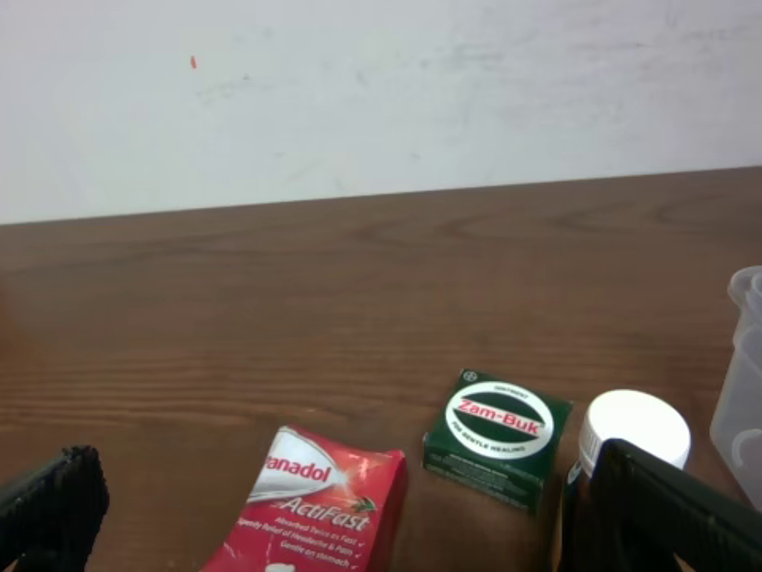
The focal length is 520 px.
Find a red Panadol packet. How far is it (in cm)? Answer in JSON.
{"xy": [319, 515], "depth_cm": 22.9}
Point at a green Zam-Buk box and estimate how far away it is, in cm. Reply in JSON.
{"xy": [492, 439], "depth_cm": 26.7}
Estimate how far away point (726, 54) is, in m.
0.508
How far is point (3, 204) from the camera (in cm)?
67.7
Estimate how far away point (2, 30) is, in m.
0.562
